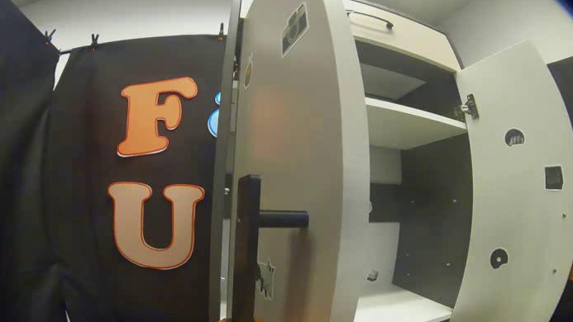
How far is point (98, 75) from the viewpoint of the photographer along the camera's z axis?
0.369 m

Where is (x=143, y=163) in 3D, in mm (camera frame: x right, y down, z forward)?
(-219, 0, 366)

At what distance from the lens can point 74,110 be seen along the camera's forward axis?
350 mm

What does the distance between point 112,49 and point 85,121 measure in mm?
171

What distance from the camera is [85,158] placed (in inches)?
13.47

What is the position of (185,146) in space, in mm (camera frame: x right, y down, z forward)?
(-155, -28, 390)

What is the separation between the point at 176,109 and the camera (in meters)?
0.393

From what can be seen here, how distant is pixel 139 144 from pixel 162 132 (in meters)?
0.043

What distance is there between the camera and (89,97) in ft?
1.180

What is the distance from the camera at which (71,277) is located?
0.302 meters

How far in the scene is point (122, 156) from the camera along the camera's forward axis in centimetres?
35.7

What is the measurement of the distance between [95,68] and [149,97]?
0.149 metres

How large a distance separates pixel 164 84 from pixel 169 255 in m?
0.319

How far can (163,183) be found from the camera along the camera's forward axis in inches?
14.60

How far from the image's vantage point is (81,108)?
0.353 m

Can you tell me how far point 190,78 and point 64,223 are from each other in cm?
35.6

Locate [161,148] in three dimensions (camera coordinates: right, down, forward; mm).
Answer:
(-191, -27, 376)

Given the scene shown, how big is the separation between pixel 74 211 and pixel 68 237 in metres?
0.055
